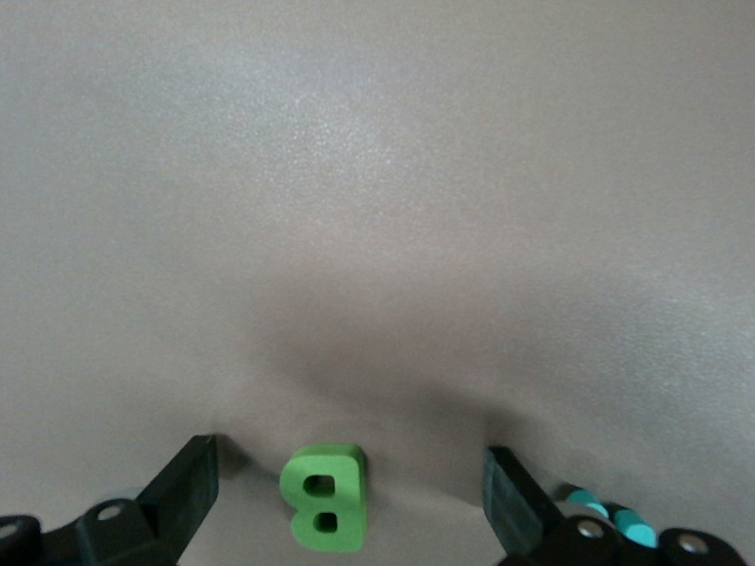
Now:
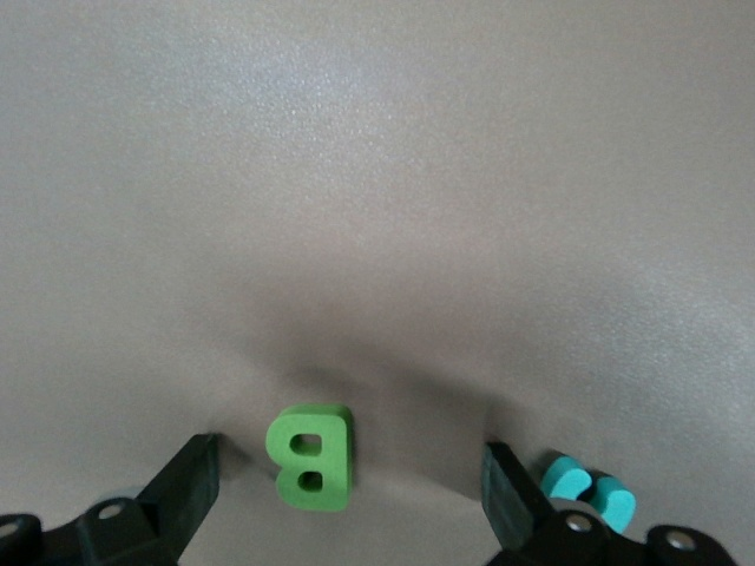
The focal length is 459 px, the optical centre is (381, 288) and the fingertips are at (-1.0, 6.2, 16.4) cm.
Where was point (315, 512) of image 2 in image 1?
[331, 553]
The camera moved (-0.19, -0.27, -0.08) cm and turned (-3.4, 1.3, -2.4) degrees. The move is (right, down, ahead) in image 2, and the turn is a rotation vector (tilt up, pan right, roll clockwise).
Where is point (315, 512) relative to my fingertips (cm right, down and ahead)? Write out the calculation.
Match in image 1: (331, 553)
Lens distortion: small
With the camera's turn undone = (331, 553) rotated by (3.4, -1.3, 2.4) degrees = (312, 516)
Parallax in y = 516 - 512 = 4 px, too small to triangulate
Depth ≈ 14.7 cm
Right of the camera = (x - centre x) * depth / focal length = (315 - 381) * 14.7 / 459 = -2.1 cm
Down from the camera = (y - centre y) * depth / focal length = (512 - 288) * 14.7 / 459 = 7.2 cm
Offset = (right, down, depth) - fingertips = (-2.1, 7.2, 14.7) - (-1.0, 6.2, 16.4) = (-1.1, 1.0, -1.7) cm
Between the fingers? yes
